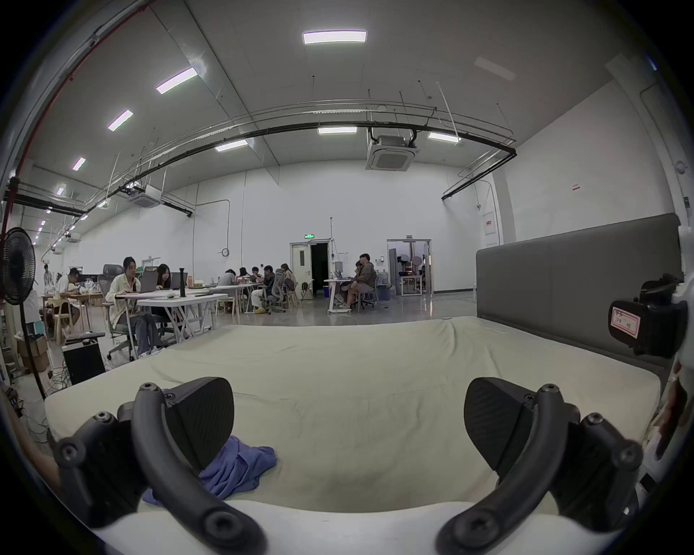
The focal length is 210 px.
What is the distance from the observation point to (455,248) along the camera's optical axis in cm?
727.0

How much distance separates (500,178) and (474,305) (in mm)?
5546

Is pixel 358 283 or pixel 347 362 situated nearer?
pixel 347 362

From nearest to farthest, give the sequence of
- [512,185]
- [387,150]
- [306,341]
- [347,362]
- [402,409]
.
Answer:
[402,409], [347,362], [306,341], [387,150], [512,185]

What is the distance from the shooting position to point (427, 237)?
7284mm

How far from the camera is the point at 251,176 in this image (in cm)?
712.6

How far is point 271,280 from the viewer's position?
4.710m

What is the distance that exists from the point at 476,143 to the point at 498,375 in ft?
26.445

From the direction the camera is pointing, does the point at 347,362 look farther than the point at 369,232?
No

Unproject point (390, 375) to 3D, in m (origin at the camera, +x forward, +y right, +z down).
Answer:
(0.647, 0.149, 0.336)

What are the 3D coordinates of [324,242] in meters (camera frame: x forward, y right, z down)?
(7.224, -0.819, -1.252)

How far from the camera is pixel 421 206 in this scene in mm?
7261

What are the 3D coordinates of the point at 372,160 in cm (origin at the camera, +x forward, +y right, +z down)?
(400.0, 53.7, -255.0)

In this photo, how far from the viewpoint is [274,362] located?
779 mm

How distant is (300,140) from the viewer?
5728 millimetres

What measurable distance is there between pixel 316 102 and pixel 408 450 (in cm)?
549.8

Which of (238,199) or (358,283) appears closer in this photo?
(358,283)

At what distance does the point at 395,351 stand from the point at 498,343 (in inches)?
20.09

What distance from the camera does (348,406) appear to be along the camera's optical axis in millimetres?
488

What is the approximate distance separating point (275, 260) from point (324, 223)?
7.325 ft

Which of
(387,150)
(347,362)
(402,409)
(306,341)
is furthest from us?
(387,150)

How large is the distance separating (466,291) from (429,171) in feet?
16.469

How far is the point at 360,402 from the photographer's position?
0.501 metres
